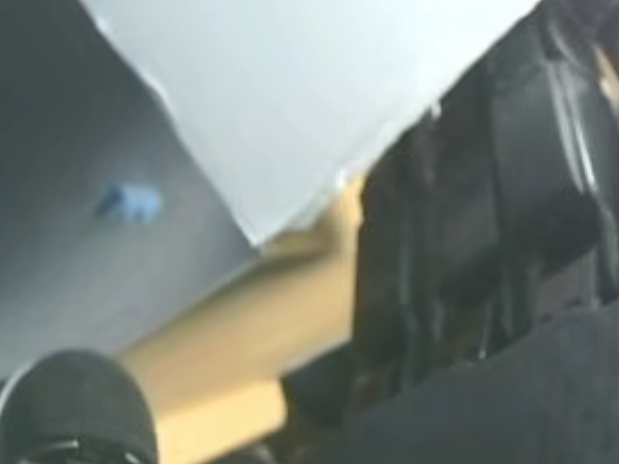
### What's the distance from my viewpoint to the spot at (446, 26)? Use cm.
13.1 cm

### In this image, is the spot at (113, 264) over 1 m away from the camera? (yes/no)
no

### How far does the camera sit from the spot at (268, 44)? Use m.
0.151 m

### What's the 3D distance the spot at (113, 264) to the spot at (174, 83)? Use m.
0.356 m

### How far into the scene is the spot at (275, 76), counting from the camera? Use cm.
15.0 cm

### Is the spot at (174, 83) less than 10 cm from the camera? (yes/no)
no

